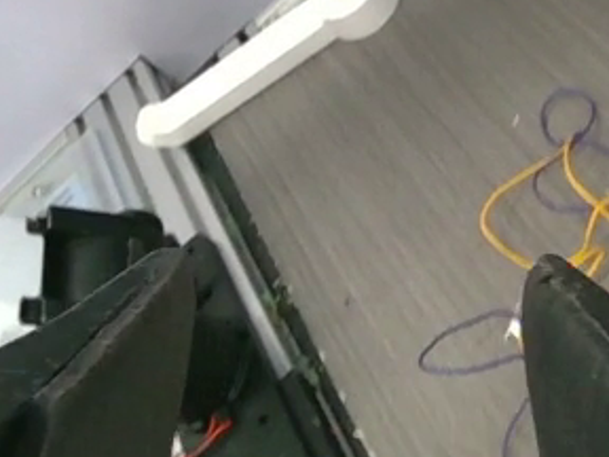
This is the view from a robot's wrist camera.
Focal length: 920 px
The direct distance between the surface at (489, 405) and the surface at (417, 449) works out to 44 mm.
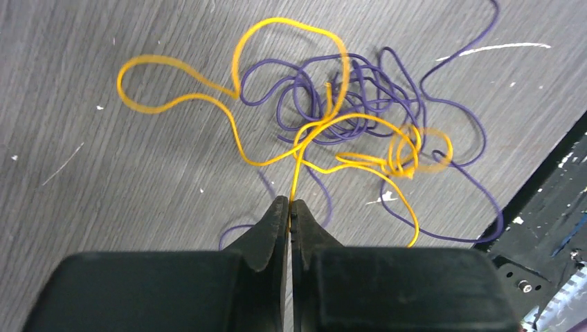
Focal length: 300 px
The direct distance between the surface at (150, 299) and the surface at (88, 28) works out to 170 mm.
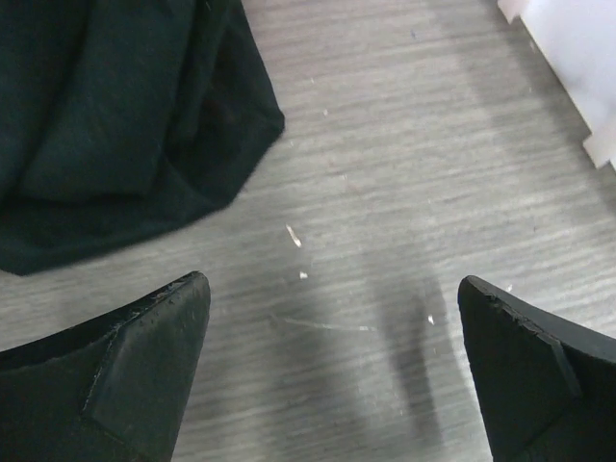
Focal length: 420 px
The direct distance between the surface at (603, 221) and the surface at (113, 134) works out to 203 mm.
